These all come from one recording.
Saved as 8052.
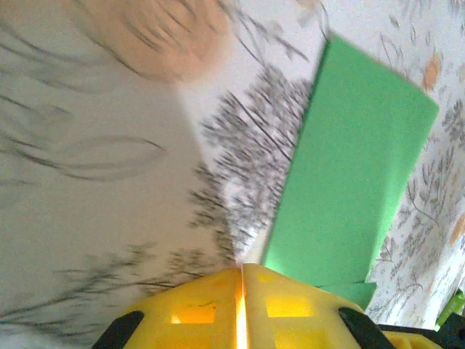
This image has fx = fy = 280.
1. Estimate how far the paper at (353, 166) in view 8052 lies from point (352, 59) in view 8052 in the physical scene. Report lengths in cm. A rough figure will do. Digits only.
4
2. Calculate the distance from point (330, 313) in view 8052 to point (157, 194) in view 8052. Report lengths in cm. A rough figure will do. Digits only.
5
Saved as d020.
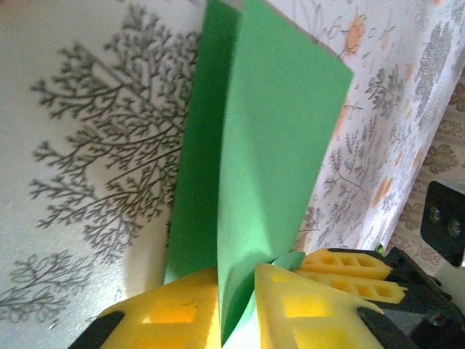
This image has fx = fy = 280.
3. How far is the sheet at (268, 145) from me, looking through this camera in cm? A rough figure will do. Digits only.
11
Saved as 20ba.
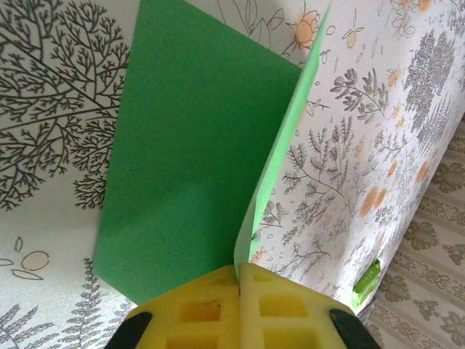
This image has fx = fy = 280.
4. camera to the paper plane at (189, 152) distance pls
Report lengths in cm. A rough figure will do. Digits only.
11
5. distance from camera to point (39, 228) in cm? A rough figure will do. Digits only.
9
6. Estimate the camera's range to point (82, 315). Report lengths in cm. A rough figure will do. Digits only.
11
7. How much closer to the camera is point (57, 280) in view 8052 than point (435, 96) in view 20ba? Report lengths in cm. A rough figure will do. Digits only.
29
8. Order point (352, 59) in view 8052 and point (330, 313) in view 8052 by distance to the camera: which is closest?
point (330, 313) in view 8052
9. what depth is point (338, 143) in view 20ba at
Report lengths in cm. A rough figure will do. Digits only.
21
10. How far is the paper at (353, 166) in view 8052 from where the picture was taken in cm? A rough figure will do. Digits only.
12
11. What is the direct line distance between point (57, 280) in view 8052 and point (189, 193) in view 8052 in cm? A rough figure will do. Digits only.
3
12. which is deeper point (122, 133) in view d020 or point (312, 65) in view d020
point (312, 65) in view d020
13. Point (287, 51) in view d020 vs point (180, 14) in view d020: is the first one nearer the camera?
no
